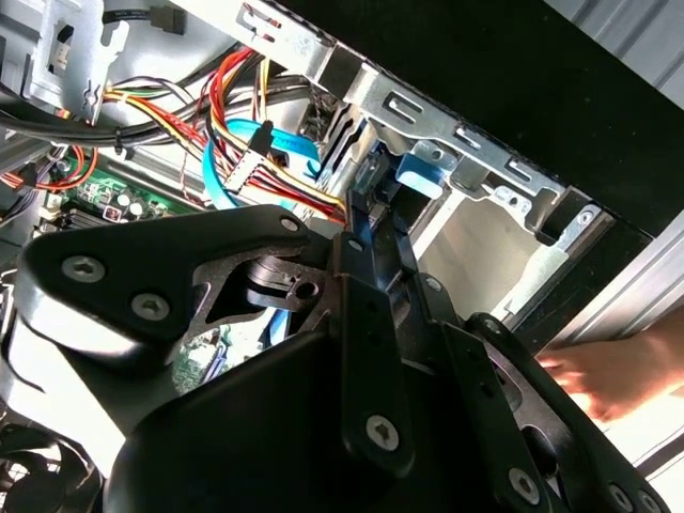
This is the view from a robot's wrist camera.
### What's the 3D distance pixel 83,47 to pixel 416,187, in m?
About 0.185 m

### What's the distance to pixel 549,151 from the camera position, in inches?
About 5.2 in

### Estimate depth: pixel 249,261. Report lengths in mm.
About 103 mm

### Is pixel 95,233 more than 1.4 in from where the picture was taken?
Yes

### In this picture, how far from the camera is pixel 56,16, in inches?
About 7.9 in

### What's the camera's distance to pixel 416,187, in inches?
About 5.8 in

